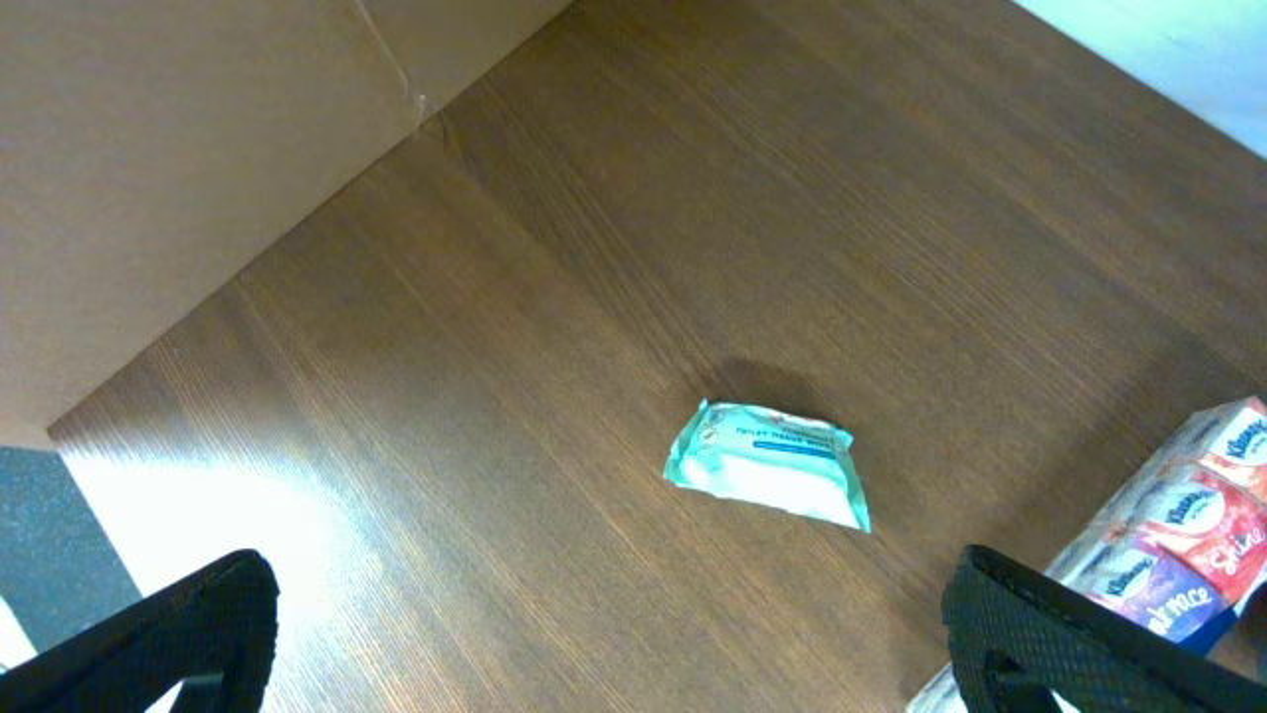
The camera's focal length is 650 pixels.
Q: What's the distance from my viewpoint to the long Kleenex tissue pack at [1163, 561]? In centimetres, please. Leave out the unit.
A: 34.1
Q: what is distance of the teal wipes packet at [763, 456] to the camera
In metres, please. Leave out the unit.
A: 0.390
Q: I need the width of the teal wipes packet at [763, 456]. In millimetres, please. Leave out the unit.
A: 57
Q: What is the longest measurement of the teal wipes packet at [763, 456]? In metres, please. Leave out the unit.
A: 0.112
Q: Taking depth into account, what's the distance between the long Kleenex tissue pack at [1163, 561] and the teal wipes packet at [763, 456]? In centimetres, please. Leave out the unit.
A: 21.7
